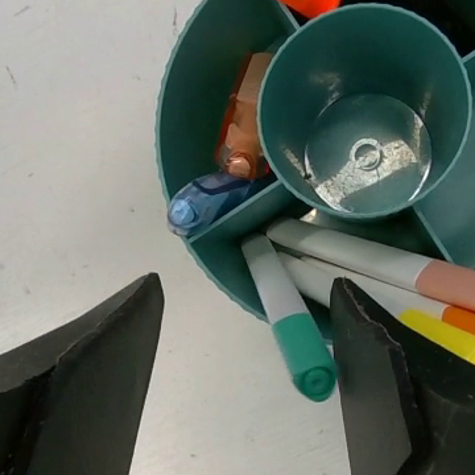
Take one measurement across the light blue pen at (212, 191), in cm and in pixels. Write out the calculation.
Real span: about 1.5 cm
Opposite edges: (202, 175), (226, 211)
Apparent span = sqrt((226 - 202)^2 + (211 - 175)^2) = 43 px
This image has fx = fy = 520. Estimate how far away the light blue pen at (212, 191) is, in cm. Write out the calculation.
Depth = focal length * real span / apparent span = 520 * 1.5 / 43 = 18.1 cm
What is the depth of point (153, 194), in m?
0.29
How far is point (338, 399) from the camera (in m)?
0.27
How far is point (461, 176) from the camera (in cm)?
23.5
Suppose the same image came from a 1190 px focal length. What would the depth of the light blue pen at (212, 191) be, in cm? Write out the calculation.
Depth = focal length * real span / apparent span = 1190 * 1.5 / 43 = 41.5 cm
